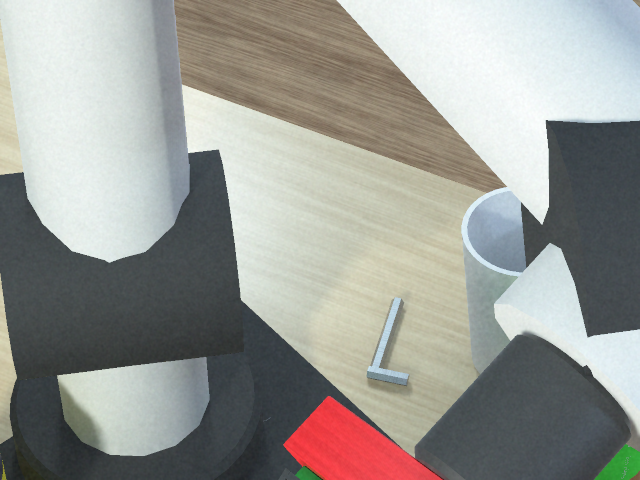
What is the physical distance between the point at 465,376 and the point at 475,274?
9.2 centimetres

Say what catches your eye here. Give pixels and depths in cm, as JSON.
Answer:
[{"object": "hex key", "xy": [384, 348], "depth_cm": 121.6}]

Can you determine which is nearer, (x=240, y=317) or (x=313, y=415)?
(x=313, y=415)

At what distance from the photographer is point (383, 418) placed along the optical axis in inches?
46.88

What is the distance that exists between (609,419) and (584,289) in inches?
1.93

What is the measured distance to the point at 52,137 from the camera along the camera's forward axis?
98.7 centimetres

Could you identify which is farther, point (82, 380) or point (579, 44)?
point (82, 380)

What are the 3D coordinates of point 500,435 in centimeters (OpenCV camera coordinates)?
(6.1, 6.6, 72.7)

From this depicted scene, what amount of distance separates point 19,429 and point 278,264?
203 millimetres

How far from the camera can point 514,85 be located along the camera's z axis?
2.461ft

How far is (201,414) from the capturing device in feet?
3.757

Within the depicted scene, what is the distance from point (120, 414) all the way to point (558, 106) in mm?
429

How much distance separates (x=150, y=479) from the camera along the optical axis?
3.681 ft

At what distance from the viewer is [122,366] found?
3.486 feet

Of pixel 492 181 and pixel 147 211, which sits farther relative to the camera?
pixel 492 181

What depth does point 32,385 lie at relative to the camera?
3.820 feet

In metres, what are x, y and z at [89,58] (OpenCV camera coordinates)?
(-0.103, -0.081, 0.956)

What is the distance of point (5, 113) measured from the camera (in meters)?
1.355
